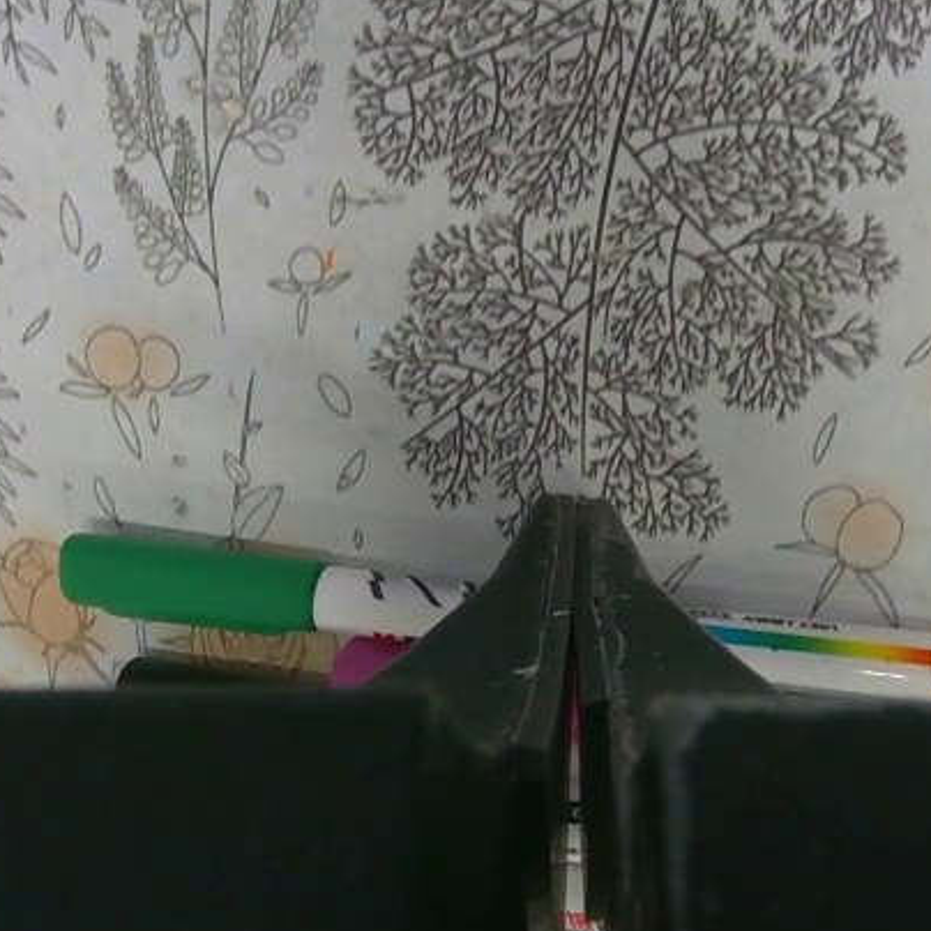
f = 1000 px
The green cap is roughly 0.012 m across.
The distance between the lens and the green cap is 0.158 m.
